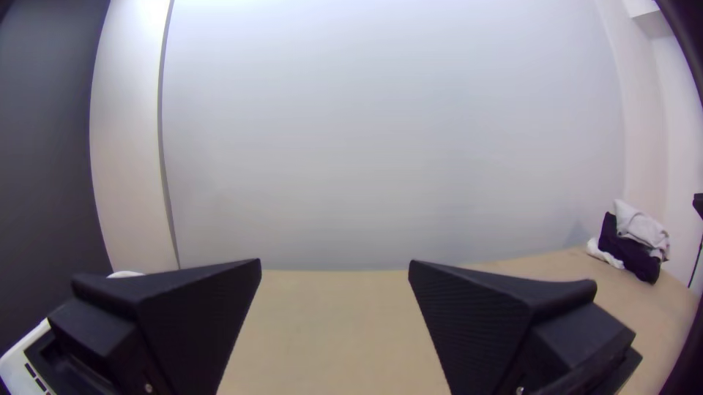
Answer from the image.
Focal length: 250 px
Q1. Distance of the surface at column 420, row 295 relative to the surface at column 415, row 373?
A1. The direct distance between the surface at column 415, row 373 and the surface at column 420, row 295 works out to 26.6cm.

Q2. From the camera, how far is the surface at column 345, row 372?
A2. From where the picture was taken, the surface at column 345, row 372 is about 28.1cm away.

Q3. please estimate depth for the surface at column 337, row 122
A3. Relative to the camera, the surface at column 337, row 122 sits at a depth of 62.5cm.

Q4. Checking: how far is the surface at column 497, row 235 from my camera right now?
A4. The z-distance from the camera to the surface at column 497, row 235 is 64.6cm.

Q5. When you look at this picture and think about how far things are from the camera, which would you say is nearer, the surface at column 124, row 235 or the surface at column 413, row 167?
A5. When the surface at column 124, row 235 and the surface at column 413, row 167 are compared by distance to the camera, the closer is the surface at column 413, row 167.

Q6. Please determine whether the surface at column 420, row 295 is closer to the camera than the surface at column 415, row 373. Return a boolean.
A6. True

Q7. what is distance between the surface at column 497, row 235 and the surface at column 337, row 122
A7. The vector from the surface at column 497, row 235 to the surface at column 337, row 122 has a length of 57.7cm.

